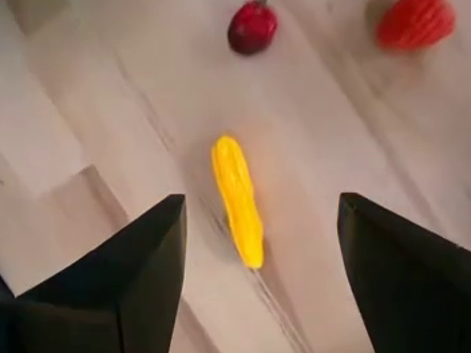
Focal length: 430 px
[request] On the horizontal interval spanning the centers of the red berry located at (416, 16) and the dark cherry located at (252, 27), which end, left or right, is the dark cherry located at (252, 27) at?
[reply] left
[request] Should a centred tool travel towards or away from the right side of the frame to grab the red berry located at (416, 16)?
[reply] towards
